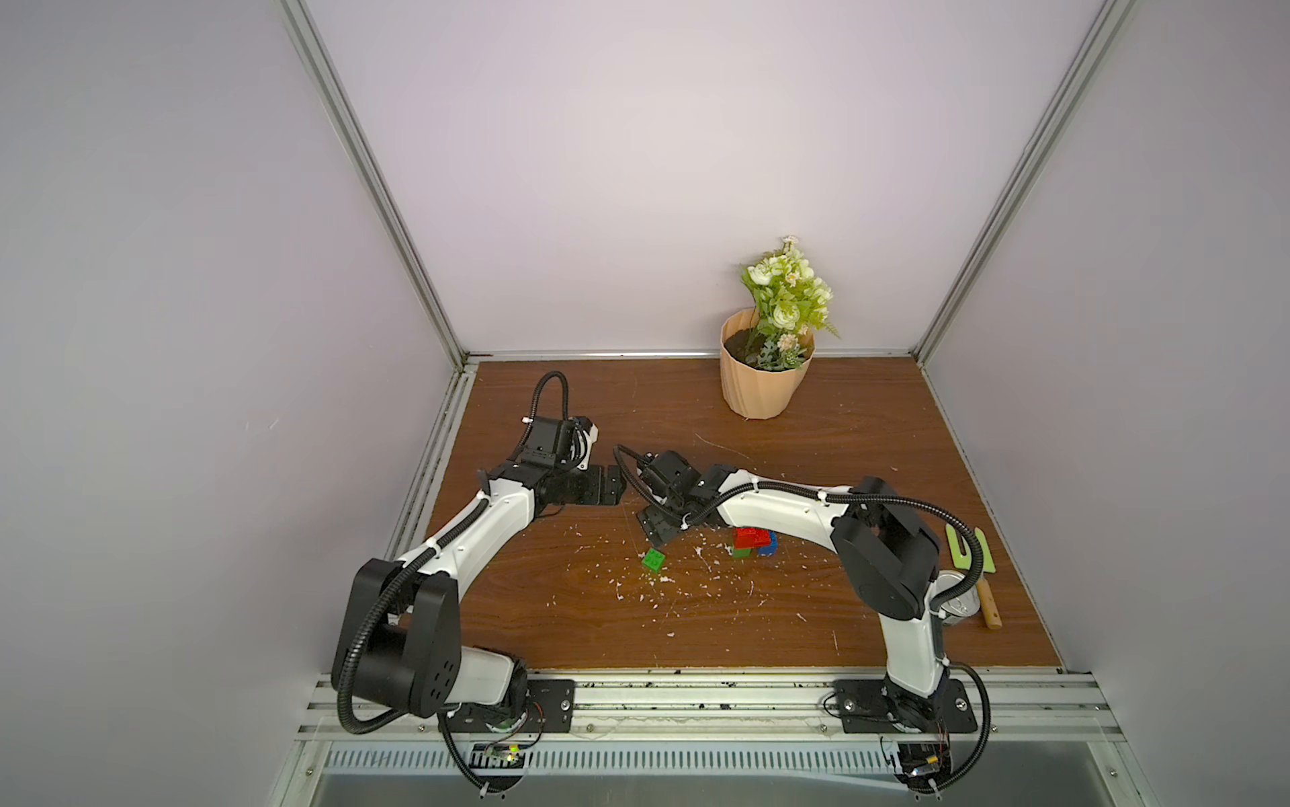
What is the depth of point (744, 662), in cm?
79.0
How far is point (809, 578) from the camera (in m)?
0.87
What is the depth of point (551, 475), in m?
0.67
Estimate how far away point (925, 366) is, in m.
1.26
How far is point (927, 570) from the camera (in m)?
0.52
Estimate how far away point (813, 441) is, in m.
1.07
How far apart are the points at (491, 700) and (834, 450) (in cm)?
78.4
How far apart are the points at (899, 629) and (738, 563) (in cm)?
36.2
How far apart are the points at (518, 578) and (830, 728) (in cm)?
56.4
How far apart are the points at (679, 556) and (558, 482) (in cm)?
33.0
